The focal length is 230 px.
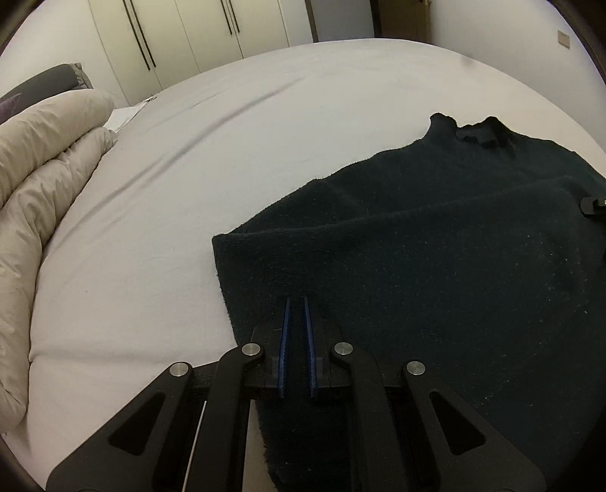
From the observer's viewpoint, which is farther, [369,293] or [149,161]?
[149,161]

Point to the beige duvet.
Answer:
[41,181]

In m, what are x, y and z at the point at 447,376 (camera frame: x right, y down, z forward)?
(0.069, 0.059, 0.078)

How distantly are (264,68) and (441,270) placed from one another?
2.427ft

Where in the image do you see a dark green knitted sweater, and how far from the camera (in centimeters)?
(436, 265), 11.2 centimeters

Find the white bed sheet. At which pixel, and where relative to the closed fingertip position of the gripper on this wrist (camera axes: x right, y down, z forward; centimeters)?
(189, 181), offset (-11.2, -10.4, 9.4)

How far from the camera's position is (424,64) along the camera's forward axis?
426 millimetres

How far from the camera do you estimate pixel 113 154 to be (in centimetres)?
42.0

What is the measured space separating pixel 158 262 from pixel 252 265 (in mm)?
90

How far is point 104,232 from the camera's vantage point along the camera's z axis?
215 millimetres

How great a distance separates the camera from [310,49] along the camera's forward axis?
72.9 cm

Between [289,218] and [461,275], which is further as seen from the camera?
[289,218]

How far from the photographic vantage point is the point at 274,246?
0.13m

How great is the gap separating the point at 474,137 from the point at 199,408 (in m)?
0.30

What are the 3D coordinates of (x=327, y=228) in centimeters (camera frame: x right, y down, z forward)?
(1.8, -1.0, 13.3)

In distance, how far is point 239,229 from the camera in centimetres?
15.4

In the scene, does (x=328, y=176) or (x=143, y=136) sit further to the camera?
(x=143, y=136)

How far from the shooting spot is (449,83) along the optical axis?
0.31 meters

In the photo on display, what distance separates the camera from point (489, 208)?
12.4 centimetres

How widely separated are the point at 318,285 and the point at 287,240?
0.03 m
